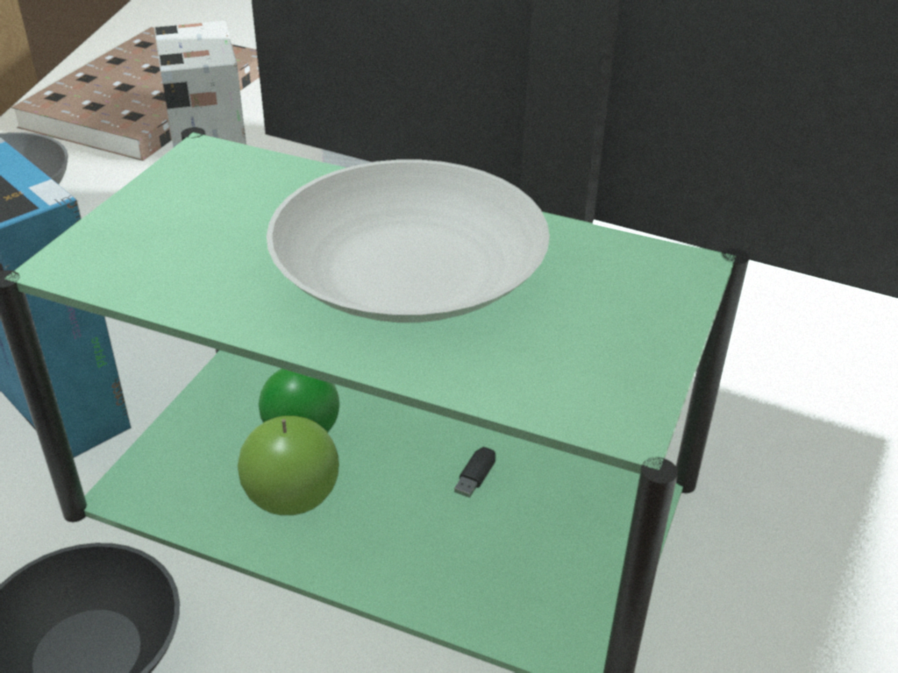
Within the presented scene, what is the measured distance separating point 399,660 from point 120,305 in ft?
0.854

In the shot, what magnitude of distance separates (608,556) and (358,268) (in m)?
0.251

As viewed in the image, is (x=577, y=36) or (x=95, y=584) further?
(x=577, y=36)

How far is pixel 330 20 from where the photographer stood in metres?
0.842

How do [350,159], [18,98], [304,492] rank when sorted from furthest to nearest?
[18,98] > [350,159] > [304,492]

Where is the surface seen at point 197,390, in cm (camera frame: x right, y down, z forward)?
(-19.0, 4.1, 79.2)

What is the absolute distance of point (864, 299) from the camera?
0.907m

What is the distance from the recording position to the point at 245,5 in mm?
1403

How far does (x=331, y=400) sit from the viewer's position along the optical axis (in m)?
0.726

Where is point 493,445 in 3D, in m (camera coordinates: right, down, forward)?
(0.032, 0.078, 0.751)

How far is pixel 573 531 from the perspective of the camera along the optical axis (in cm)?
69.0

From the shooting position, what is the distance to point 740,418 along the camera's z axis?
2.581ft

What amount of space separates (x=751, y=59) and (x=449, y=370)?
0.342 meters

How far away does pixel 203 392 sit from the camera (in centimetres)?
79.1

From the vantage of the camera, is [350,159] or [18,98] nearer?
[350,159]

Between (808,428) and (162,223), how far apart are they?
0.483 meters

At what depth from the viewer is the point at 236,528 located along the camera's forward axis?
0.687m
